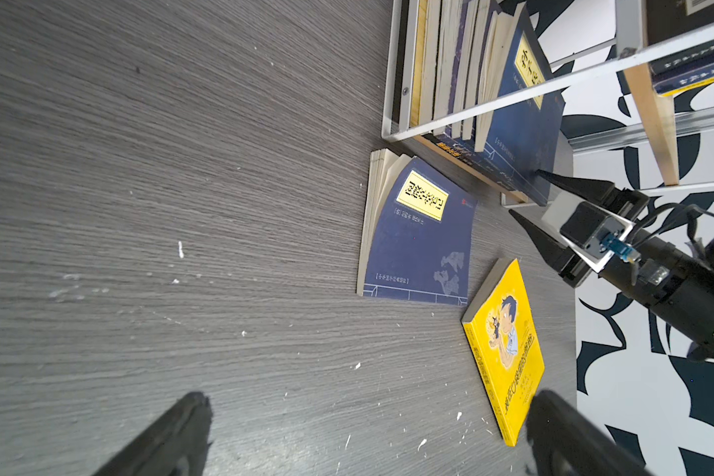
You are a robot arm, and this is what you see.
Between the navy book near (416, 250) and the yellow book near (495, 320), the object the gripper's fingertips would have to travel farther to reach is the yellow book.
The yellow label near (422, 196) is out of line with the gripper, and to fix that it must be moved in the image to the left.
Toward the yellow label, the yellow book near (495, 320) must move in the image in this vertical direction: up.
